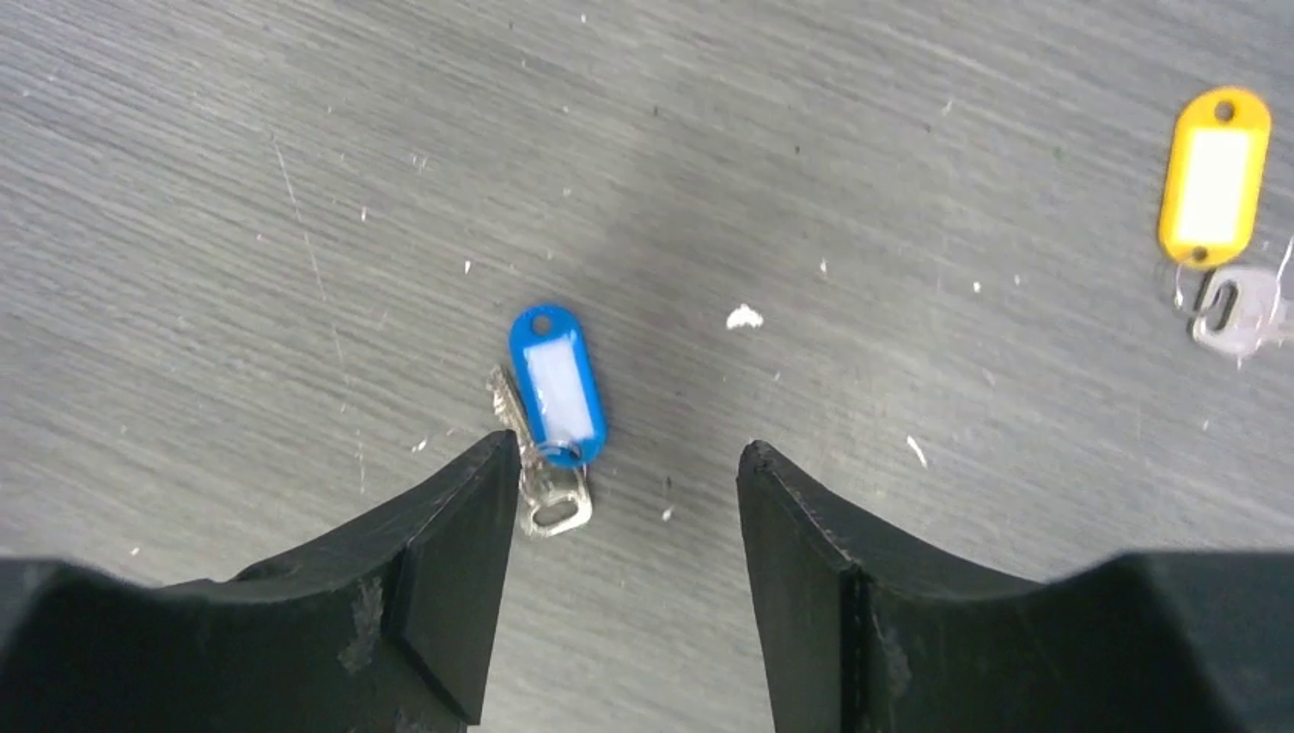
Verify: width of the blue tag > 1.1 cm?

Yes.

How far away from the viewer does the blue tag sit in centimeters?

Roughly 18.8 cm.

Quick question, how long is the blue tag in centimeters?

4.8 cm.

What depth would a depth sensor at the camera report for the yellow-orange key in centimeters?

Maybe 18.1 cm.

